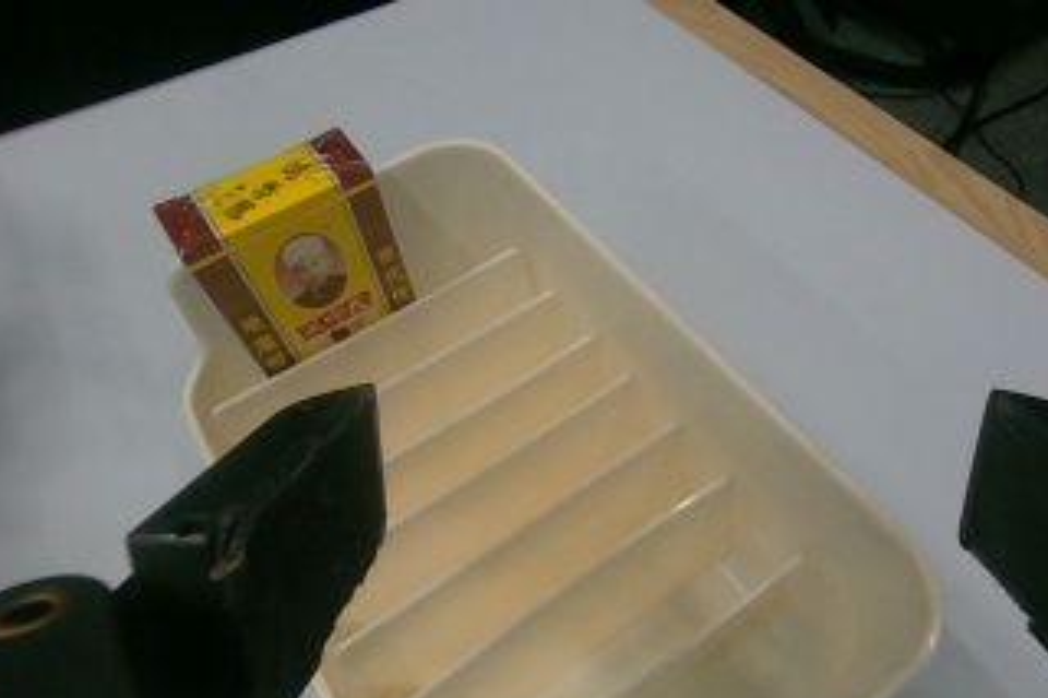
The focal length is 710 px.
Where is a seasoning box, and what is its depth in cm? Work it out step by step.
Pixel: (283, 237)
Edges: (207, 294), (380, 207)
Size in pixels = sqrt((380 - 207)^2 + (294 - 207)^2) = 194 px
Real size: about 5.6 cm
Distance from the camera = focal length * real size / size in pixels = 710 * 5.6 / 194 = 20.5 cm
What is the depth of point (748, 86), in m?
0.440
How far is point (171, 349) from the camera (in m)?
0.336
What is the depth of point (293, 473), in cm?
7.0
